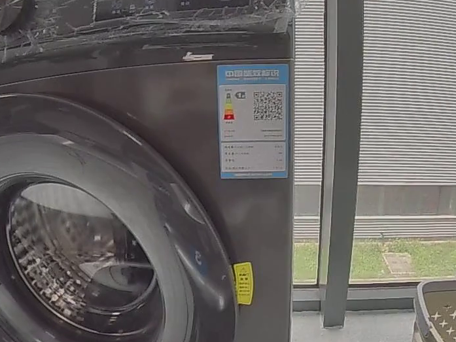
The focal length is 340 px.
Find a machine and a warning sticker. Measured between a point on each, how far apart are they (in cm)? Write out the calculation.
Machine: at (90, 124), depth ≈ 32.5 cm
Warning sticker: at (252, 103), depth ≈ 31.4 cm
Gap in the image plane ≈ 16.9 cm
Depth gap = 32.5 - 31.4 = 1.1 cm
Straight-line distance = √(gap in the image plane² + depth gap²) = √(16.9² + 1.1²) = 16.9 cm
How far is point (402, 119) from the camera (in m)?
0.875
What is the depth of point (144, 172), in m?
0.342
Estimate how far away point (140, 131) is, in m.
0.326
